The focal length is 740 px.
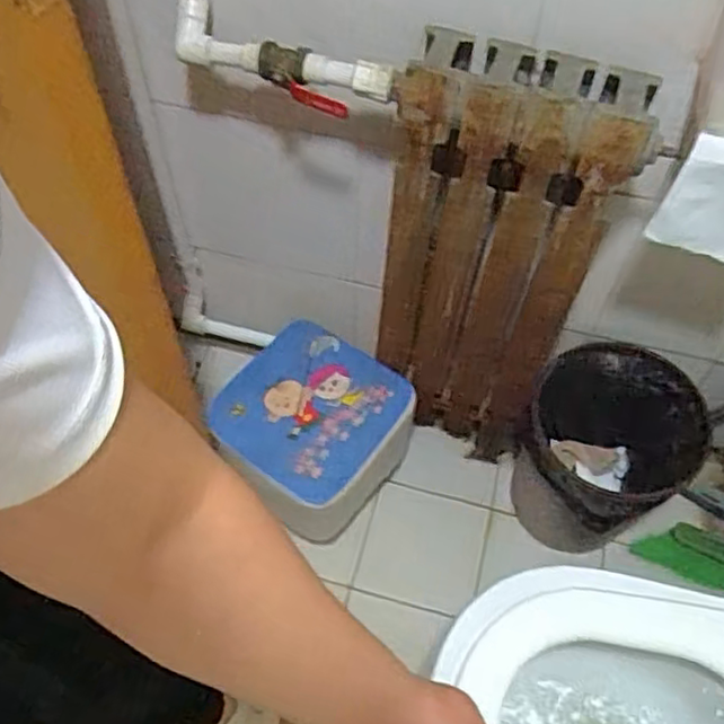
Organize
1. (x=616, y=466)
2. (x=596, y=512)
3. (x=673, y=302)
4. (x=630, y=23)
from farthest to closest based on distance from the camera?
(x=616, y=466)
(x=673, y=302)
(x=596, y=512)
(x=630, y=23)

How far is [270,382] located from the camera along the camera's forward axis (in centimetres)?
116.5

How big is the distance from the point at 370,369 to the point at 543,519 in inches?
16.47

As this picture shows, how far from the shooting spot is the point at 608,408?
1.215 metres

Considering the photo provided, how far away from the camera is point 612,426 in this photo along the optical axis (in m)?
1.229

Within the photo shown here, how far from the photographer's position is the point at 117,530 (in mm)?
305

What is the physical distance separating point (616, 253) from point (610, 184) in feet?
1.002

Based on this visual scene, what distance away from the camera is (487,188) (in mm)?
849

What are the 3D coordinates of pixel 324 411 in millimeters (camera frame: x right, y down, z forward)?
(-59, 76, 1148)

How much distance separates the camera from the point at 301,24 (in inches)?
40.02

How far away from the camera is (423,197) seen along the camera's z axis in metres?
0.893

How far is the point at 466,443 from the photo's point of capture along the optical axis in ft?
4.537

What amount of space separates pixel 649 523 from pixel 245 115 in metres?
0.955

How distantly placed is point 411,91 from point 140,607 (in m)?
0.618

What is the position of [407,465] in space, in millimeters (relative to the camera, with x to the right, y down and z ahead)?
(84, 191, 1367)

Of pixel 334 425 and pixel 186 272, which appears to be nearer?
pixel 334 425

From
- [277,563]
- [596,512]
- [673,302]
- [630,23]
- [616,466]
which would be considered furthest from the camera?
[616,466]

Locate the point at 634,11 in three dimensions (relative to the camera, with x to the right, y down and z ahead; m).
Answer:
(0.294, -0.378, 0.799)

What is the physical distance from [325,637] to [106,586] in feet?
0.401

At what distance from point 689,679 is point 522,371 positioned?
472mm

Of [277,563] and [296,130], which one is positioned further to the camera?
[296,130]

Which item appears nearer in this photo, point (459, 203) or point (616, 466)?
point (459, 203)

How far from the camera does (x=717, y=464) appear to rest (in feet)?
4.525
